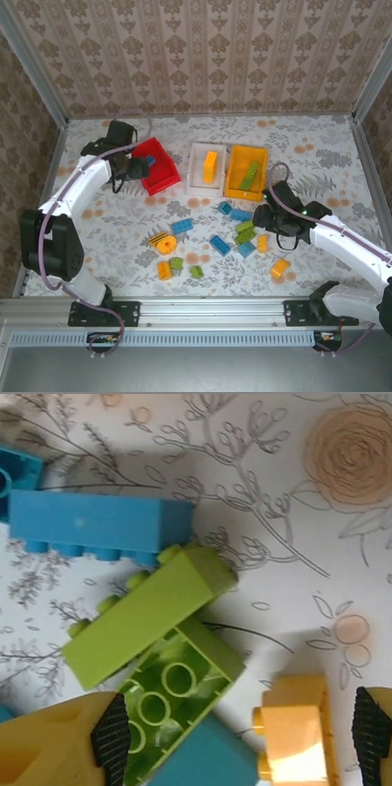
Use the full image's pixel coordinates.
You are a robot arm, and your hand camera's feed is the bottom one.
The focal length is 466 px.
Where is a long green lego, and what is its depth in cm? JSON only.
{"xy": [154, 608], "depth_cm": 16.2}
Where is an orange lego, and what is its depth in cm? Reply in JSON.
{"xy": [296, 748], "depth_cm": 15.0}
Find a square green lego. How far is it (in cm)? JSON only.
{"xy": [166, 693], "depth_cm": 17.5}
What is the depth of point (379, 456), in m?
0.170
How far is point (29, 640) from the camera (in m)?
0.213
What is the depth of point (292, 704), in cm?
15.1
